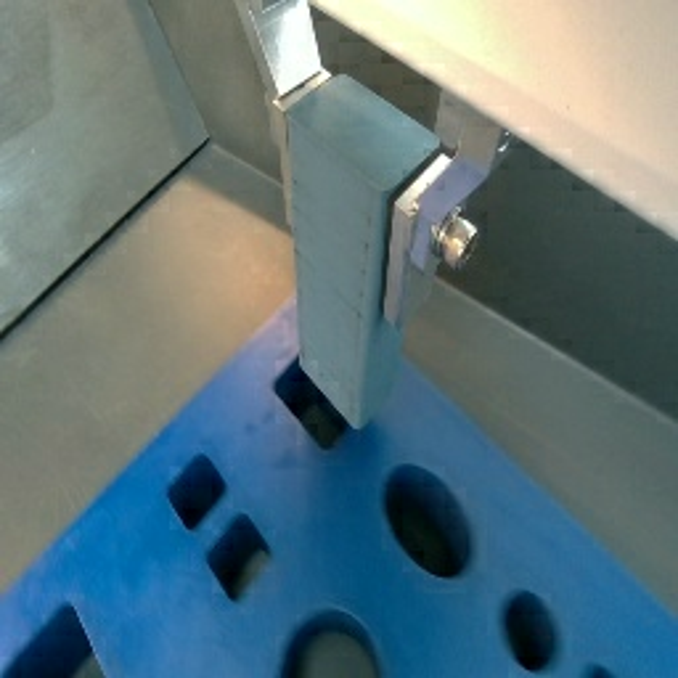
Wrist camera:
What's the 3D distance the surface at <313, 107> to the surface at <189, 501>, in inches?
6.3 inches.
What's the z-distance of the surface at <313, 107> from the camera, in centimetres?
11.9 centimetres.
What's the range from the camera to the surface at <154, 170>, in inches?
14.7 inches.
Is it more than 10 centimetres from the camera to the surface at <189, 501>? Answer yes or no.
Yes.
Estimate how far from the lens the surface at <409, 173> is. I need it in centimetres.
10.7 centimetres.
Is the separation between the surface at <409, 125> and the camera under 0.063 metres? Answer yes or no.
No.
